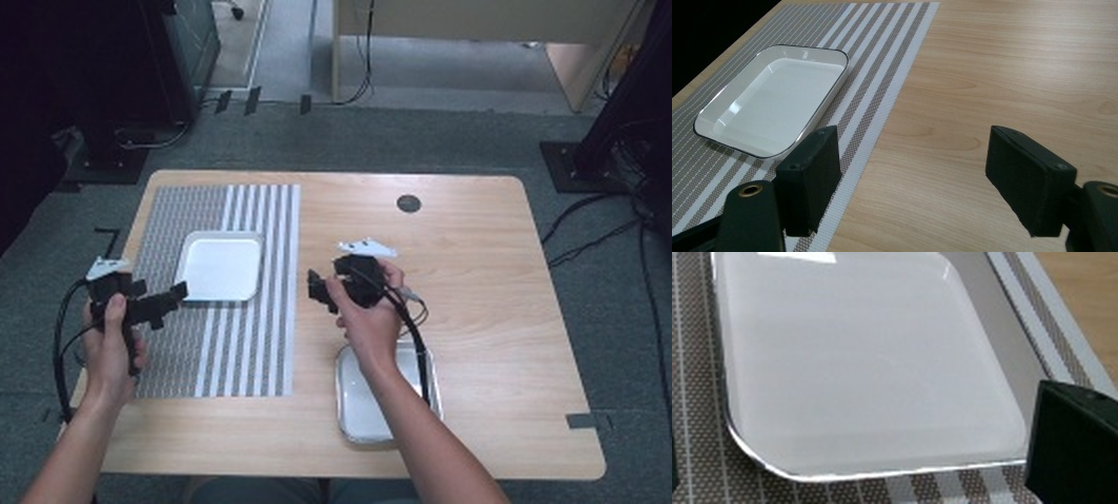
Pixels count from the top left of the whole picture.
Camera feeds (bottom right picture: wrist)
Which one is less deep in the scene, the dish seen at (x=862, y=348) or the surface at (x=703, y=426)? The surface at (x=703, y=426) is closer to the camera.
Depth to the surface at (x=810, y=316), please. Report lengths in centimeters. 22.3 centimeters from the camera.
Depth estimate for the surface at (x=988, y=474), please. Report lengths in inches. Close to 8.4 inches.
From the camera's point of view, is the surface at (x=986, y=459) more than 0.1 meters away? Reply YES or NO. YES
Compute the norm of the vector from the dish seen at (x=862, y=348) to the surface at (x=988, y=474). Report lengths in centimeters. Best guess: 7.9 centimeters.
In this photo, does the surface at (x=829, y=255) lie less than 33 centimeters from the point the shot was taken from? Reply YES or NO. YES
